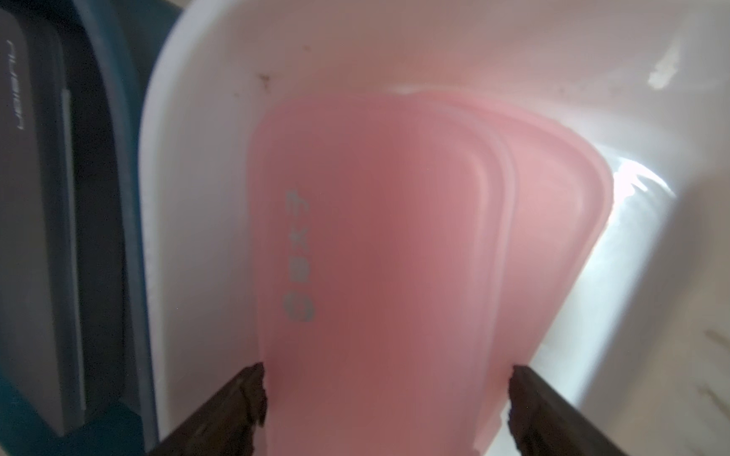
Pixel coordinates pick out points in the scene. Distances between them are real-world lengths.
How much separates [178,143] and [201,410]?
0.06m

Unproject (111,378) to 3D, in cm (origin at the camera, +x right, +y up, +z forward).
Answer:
(-13.7, -7.7, 16.5)

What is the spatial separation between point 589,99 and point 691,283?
0.202 feet

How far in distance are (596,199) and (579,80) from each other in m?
0.03

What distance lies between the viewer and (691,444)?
3.50 inches

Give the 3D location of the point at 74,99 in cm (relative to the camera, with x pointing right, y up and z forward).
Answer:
(-9.8, 4.1, 10.2)

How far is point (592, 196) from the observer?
8.3cm

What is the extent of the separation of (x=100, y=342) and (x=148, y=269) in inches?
4.78

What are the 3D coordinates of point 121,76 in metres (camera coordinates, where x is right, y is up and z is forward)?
(-0.052, 0.031, 0.064)

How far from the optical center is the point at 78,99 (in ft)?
0.34

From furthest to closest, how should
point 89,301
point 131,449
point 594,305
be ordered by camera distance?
point 131,449, point 89,301, point 594,305

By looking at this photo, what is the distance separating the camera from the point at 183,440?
0.07 metres

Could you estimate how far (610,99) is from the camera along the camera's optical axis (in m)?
0.07

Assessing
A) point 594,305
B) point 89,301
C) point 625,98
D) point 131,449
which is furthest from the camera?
point 131,449

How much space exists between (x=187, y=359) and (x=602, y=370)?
0.446ft

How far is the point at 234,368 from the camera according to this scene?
3.94 inches

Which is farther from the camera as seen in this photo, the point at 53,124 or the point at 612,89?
the point at 53,124

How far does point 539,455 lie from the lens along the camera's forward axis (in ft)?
0.25

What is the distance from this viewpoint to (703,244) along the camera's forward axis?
76mm

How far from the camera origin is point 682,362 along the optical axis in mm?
85

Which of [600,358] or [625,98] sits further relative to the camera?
[600,358]

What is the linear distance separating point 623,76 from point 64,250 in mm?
198

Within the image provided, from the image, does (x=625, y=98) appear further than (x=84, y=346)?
No
